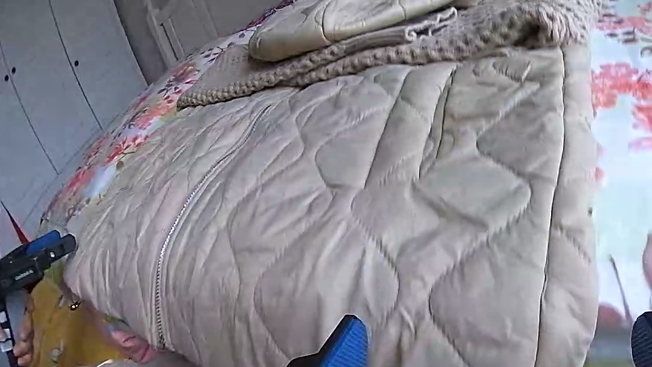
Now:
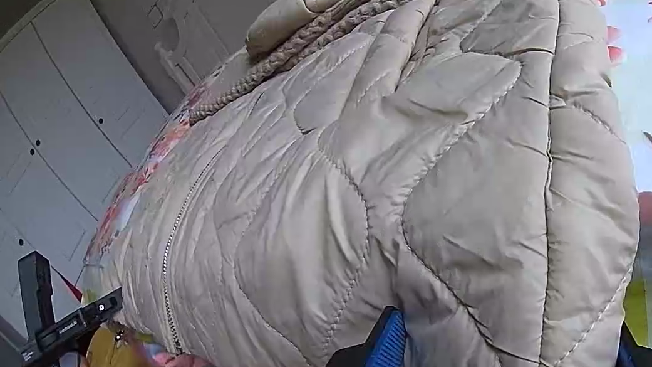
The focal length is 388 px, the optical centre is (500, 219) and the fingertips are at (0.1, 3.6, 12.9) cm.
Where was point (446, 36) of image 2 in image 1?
[463, 127]
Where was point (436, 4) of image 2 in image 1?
[451, 77]
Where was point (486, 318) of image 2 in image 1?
out of view
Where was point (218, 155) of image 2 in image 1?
[225, 167]
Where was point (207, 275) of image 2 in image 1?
[220, 292]
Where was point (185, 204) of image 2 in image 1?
[185, 206]
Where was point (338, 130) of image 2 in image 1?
[372, 204]
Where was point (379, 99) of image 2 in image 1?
[409, 184]
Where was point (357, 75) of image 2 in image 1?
[381, 142]
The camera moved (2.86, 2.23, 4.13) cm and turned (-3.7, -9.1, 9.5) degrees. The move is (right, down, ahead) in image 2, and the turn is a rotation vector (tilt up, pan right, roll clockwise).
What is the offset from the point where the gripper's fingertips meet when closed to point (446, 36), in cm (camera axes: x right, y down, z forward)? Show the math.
In image 1: (463, 127)
Lens distortion: too large to triangulate
Depth ≈ 15.9 cm
Right of the camera ≈ -2.5 cm
Down from the camera ≈ -8.2 cm
Offset = (right, down, depth) − fingertips = (-2.5, -8.2, 15.9) − (0.1, 3.6, 12.9) = (-2.6, -11.8, 3.0) cm
Between the fingers? no
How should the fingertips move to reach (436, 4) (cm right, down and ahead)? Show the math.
In image 1: (451, 77)
Lens distortion: too large to triangulate
Depth ≈ 19.8 cm
Right of the camera ≈ -3.8 cm
Down from the camera ≈ -12.5 cm
Offset = (right, down, depth) − fingertips = (-3.8, -12.5, 19.8) − (0.1, 3.6, 12.9) = (-3.9, -16.1, 6.9) cm
Between the fingers? no
